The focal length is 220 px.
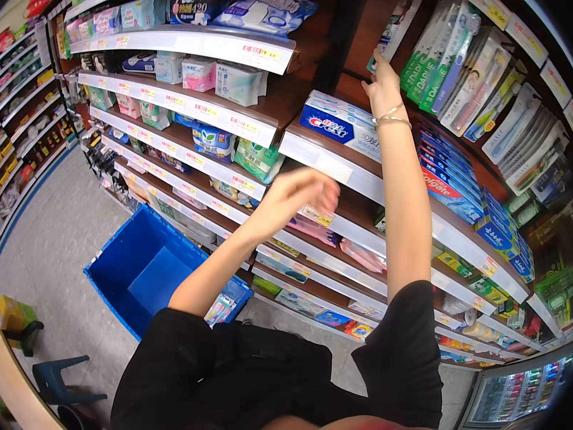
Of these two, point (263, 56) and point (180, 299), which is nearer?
point (263, 56)

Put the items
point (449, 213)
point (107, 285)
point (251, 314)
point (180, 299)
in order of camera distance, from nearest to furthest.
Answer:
point (180, 299) → point (449, 213) → point (107, 285) → point (251, 314)

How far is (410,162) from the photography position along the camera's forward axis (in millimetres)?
268

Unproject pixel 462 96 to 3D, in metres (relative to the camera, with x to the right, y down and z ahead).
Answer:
(0.305, -0.197, 0.241)

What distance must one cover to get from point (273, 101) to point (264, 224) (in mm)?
307

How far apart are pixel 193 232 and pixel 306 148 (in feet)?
2.741

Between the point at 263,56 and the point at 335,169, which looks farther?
the point at 335,169

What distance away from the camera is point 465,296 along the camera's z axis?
486 millimetres

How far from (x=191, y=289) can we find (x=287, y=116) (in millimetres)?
353

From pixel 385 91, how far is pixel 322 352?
24.24 inches

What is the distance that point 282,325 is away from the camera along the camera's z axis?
132.4 centimetres

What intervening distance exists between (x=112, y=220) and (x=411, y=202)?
1.925m

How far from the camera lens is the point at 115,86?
411 mm

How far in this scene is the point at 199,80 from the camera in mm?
377

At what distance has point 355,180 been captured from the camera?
0.377 metres

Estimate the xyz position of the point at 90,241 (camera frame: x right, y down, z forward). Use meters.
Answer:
(-1.573, 0.222, 1.244)

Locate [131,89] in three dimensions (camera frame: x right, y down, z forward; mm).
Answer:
(-403, -335, 404)

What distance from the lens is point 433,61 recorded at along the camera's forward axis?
21.6cm

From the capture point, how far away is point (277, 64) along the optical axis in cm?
26.0

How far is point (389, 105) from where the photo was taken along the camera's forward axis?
0.881ft

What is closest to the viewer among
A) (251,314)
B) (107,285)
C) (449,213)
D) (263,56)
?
(263,56)

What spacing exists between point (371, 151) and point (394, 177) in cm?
11.7
